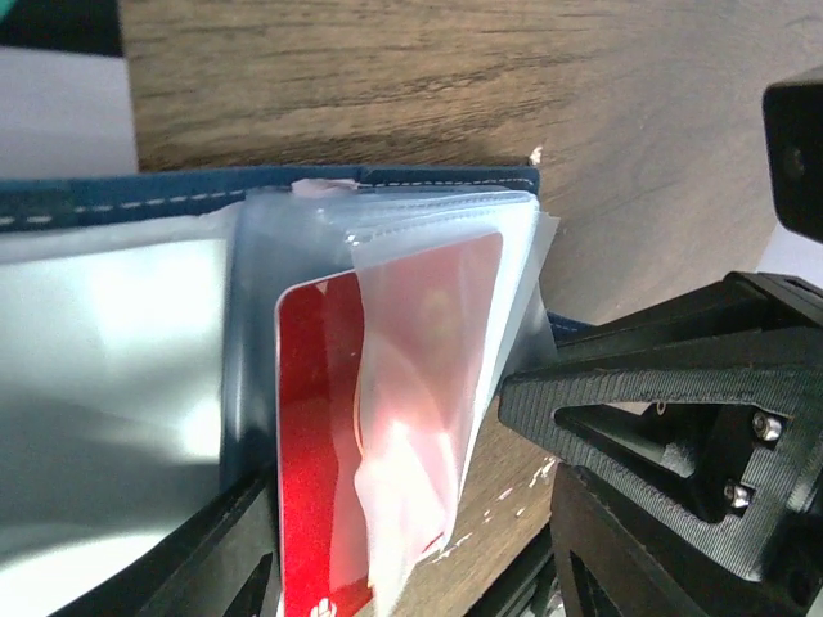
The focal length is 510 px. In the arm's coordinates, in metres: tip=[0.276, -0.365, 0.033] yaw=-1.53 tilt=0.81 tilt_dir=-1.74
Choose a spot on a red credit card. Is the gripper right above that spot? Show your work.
Red credit card: at (318, 315)
Going straight down, the gripper lands at: (383, 466)
Error right in the picture ≈ -0.008 m
Error up in the picture ≈ 0.039 m
Picture right, in the arm's axes = (cos(yaw), sin(yaw)) = (cos(-1.53), sin(-1.53)) = (0.041, -0.999)
Picture up, in the arm's axes = (-sin(yaw), cos(yaw)) = (0.999, 0.041)
Move = error right × picture right + error up × picture up = -0.008 × (0.041, -0.999) + 0.039 × (0.999, 0.041) = (0.039, 0.010) m
New position = tip + move = (0.276, -0.365) + (0.039, 0.010) = (0.315, -0.355) m
Distance to move = √(0.039² + 0.010²) = 0.040 m
Lined up (within 0.02 m)? 0.040 ≥ 0.02, so no
